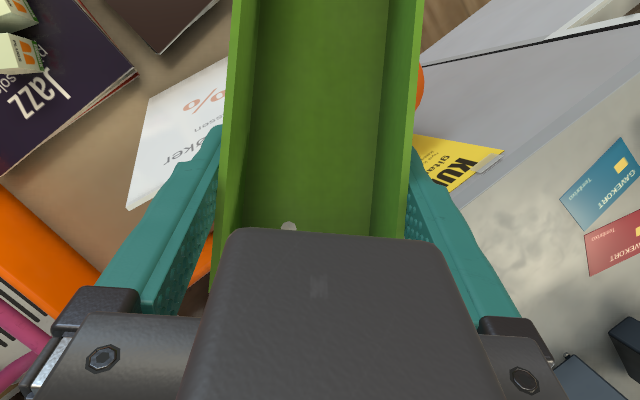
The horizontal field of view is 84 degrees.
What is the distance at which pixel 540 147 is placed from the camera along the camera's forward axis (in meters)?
0.345

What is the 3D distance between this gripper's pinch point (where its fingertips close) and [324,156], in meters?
0.011

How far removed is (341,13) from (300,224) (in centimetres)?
10.6

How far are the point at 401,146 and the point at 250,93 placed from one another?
76 millimetres

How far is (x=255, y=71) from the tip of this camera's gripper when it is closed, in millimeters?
49

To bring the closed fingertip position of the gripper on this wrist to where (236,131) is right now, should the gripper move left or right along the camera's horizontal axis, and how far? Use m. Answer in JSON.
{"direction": "left", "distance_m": 0.029}

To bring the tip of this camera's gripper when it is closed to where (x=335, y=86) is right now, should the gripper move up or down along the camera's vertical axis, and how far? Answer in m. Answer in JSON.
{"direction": "up", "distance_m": 0.033}

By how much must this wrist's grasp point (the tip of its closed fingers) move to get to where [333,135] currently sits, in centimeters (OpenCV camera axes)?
(1.0, -0.9, 1.0)

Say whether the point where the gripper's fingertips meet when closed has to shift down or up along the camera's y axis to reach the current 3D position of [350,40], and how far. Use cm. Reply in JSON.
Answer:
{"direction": "up", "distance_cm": 5.5}

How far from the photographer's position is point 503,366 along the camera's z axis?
0.061 meters

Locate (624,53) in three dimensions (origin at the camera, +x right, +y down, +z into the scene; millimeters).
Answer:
(332, -160, 391)

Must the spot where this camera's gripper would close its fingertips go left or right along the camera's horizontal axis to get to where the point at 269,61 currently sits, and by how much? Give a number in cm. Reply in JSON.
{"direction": "left", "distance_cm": 2.1}

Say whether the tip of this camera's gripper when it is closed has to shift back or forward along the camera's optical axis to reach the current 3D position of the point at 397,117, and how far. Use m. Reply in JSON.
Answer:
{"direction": "back", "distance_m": 0.024}

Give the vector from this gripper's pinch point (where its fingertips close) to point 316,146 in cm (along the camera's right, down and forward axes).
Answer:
(0.1, -0.3, 0.9)

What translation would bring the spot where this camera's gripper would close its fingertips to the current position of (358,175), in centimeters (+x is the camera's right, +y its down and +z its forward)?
(2.2, 1.1, 1.1)

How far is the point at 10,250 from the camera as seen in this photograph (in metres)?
0.442

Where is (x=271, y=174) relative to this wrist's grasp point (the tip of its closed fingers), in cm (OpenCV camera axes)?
(-2.1, 1.1, 0.8)

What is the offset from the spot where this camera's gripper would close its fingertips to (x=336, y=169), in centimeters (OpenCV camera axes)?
(1.1, 0.8, 1.0)

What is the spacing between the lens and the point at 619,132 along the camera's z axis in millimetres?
357

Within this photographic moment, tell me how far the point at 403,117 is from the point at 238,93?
63 millimetres
